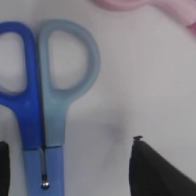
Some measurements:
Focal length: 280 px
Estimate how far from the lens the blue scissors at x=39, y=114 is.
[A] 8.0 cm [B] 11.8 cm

B

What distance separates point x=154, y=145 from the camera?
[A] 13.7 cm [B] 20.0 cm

A

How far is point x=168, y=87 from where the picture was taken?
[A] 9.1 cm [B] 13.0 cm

B

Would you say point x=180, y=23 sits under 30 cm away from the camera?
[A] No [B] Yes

B

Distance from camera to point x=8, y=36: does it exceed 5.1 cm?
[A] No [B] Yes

B

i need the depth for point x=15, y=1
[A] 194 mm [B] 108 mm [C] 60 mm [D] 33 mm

B

